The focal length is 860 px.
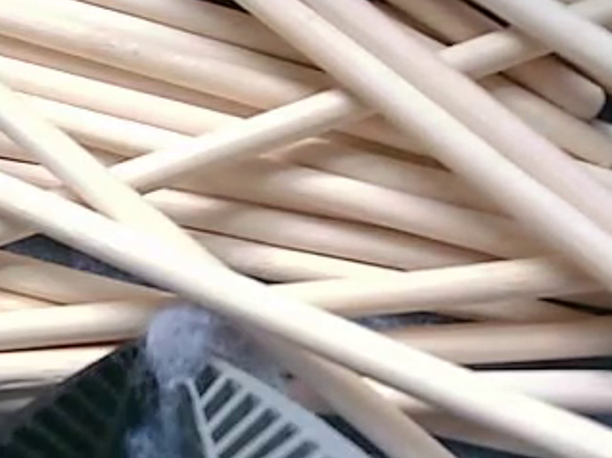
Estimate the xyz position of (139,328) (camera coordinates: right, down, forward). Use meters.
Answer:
(-0.024, 0.015, 0.124)

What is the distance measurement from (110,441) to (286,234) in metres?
0.046

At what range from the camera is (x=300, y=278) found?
13.3 cm

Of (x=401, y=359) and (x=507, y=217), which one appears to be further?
(x=507, y=217)

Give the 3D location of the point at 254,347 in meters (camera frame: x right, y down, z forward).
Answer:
(-0.007, 0.017, 0.121)

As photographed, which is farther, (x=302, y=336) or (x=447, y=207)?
(x=447, y=207)

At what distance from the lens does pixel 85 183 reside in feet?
0.383

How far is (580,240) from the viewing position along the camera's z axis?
0.370 feet

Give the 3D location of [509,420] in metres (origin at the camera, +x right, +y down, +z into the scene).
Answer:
(0.022, 0.021, 0.100)

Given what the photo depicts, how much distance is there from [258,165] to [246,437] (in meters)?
0.046

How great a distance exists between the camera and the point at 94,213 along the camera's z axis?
115 mm

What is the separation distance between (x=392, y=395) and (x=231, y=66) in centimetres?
5.4

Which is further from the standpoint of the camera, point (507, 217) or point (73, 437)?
point (507, 217)

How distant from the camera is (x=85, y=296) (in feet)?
0.419

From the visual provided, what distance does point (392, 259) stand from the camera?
5.17 inches

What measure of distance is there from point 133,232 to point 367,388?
0.037 metres

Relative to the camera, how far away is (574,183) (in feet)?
0.378

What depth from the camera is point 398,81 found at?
0.389ft

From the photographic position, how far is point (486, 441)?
0.431ft

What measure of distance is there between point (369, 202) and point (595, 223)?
0.031 metres

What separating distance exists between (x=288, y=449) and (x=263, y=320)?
0.059 ft
